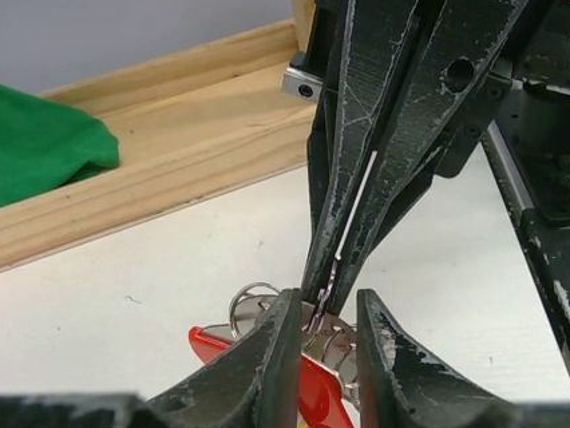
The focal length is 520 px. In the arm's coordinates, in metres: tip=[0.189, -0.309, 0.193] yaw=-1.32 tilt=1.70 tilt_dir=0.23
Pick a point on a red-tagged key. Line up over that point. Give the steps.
Red-tagged key: pixel (331, 405)
Going straight down, the gripper lands at: (328, 303)
Gap right in the image: about -0.006 m
Gap up in the image: about -0.013 m
Image right, in the arm's axes = (cos(yaw), sin(yaw)) = (cos(-1.32), sin(-1.32)) = (0.248, -0.969)
Image up, in the arm's axes = (-sin(yaw), cos(yaw)) = (0.969, 0.248)
Move = gap right * image right + gap up * image up = -0.006 * (0.248, -0.969) + (-0.013) * (0.969, 0.248) = (-0.014, 0.003) m
Goal = tip + move = (0.189, -0.309) + (-0.014, 0.003) = (0.175, -0.306) m
Length of the move = sqrt((-0.014)^2 + 0.003^2) = 0.014 m
Lined up already (within 0.02 m)? 0.014 < 0.02, so yes
